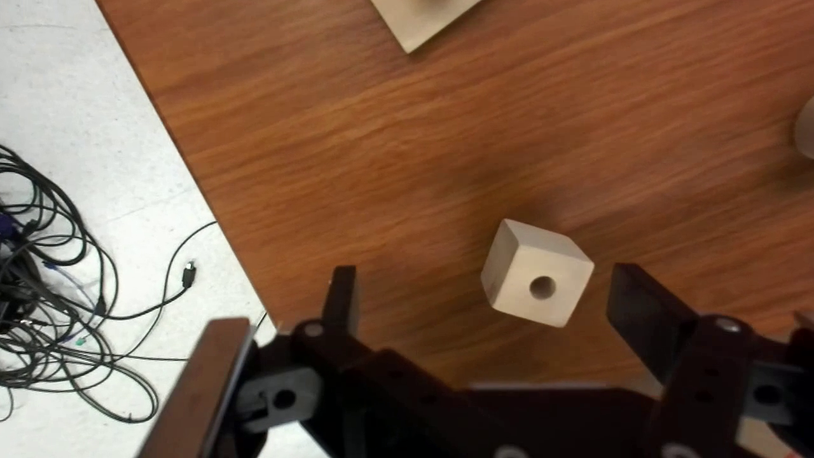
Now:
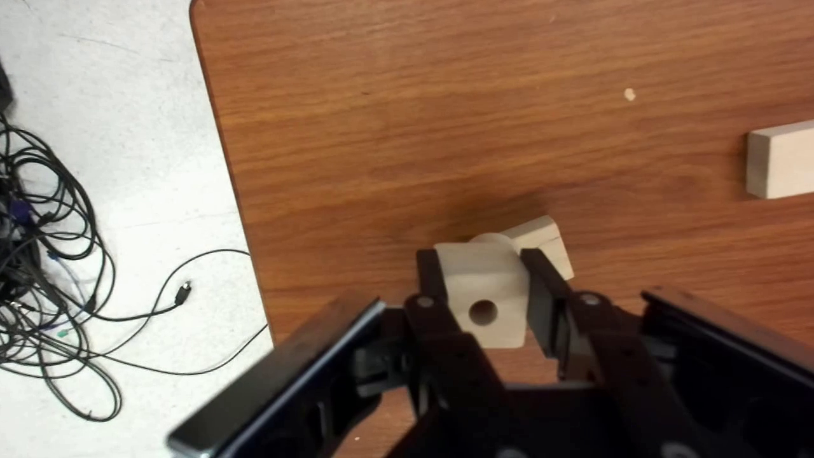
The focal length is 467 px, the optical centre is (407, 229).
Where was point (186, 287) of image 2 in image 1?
[190, 268]
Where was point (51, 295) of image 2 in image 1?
[59, 306]
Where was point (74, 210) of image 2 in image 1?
[57, 213]
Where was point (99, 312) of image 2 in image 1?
[111, 312]
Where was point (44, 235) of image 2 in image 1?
[33, 244]
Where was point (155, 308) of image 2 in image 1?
[165, 296]
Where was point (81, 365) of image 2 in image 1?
[108, 370]
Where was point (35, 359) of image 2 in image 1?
[62, 373]
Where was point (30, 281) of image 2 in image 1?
[34, 295]
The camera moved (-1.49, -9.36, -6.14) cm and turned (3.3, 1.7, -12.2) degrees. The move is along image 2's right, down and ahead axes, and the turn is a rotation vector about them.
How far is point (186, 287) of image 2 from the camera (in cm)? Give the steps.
Same point in image 1: (190, 268)
Lens distortion: small
With the camera's turn undone = (190, 268) rotated by (-3.3, -1.7, 12.2) degrees = (166, 247)
Shift in y = 247 - 287 = -40 px
Pixels from centre = 247 - 229 = 18 px
Depth = (focal length * move down - pixels from centre * move ahead) / shift = (467 * (-9.36) - 18 * (-6.14)) / (-40) = (-4371.12 - (-110.52)) / (-40) = -4260.6 / (-40) = 106.5 cm
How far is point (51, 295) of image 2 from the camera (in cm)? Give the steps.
Same point in image 1: (59, 306)
Lens distortion: small
With the camera's turn undone = (59, 306) rotated by (-3.3, -1.7, 12.2) degrees = (23, 256)
Shift in y = 256 - 295 = -39 px
Pixels from centre = 256 - 229 = 27 px
Depth = (focal length * move down - pixels from centre * move ahead) / shift = (467 * (-9.36) - 27 * (-6.14)) / (-39) = (-4371.12 - (-165.78)) / (-39) = -4205.34 / (-39) = 107.8 cm
